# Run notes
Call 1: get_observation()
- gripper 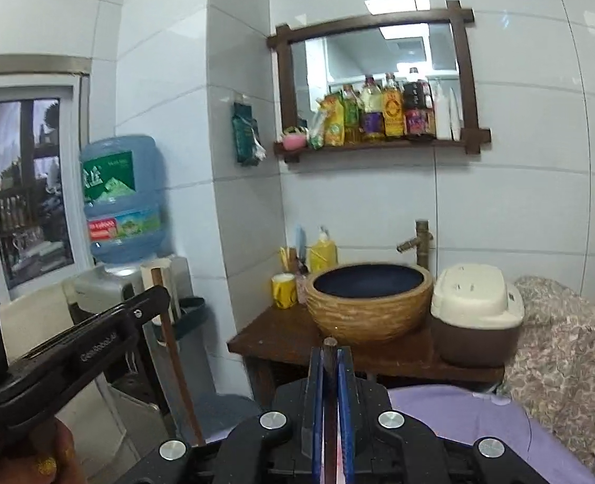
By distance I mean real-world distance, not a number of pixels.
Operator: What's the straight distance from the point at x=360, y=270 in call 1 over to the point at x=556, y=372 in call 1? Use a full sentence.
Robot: The straight-line distance between the point at x=360, y=270 in call 1 and the point at x=556, y=372 in call 1 is 0.704 m.
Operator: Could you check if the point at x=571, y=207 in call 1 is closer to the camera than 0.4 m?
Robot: No
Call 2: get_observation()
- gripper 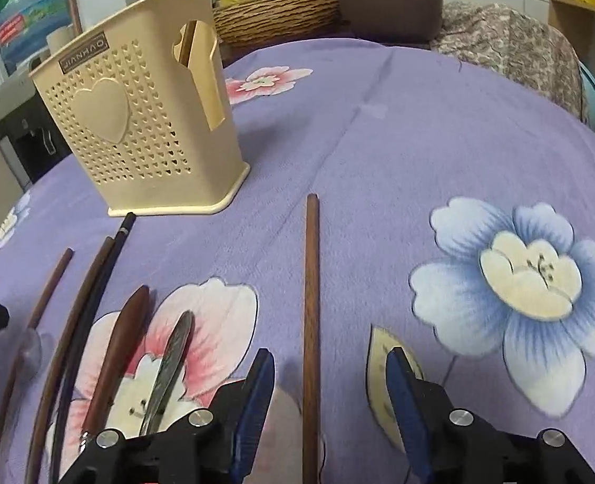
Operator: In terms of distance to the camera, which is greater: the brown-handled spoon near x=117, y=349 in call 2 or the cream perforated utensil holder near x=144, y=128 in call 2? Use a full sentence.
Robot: Measured from the camera, the farther of the brown-handled spoon near x=117, y=349 in call 2 and the cream perforated utensil holder near x=144, y=128 in call 2 is the cream perforated utensil holder.
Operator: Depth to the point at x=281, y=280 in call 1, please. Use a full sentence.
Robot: By my estimate, the point at x=281, y=280 in call 1 is 1.170 m from the camera.
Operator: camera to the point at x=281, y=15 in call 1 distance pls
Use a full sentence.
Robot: The camera is separated from the point at x=281, y=15 in call 1 by 1.117 m.
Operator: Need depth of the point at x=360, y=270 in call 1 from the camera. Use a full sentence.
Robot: The distance from the camera to the point at x=360, y=270 in call 1 comes out to 1.085 m.
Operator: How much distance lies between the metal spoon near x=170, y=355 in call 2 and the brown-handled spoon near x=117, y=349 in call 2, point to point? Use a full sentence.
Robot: The segment joining the metal spoon near x=170, y=355 in call 2 and the brown-handled spoon near x=117, y=349 in call 2 has a length of 0.033 m.
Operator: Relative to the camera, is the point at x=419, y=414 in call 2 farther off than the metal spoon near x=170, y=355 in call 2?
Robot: No
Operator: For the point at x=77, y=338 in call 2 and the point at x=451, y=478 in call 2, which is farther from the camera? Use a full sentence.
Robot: For the point at x=77, y=338 in call 2 versus the point at x=451, y=478 in call 2, the deeper object is the point at x=77, y=338 in call 2.
